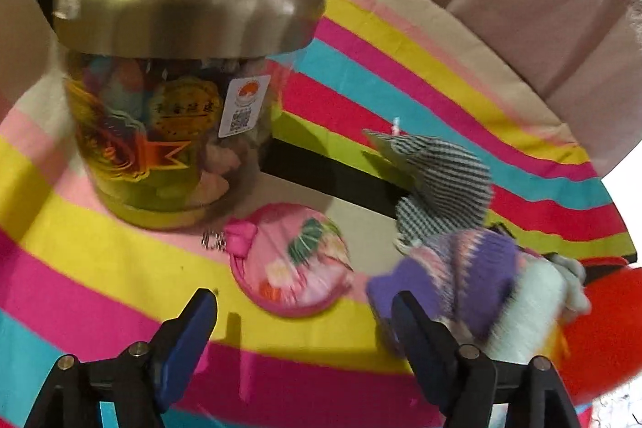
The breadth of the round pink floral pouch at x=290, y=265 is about 6.7 centimeters.
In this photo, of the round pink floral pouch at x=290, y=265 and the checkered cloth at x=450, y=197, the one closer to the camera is the round pink floral pouch.
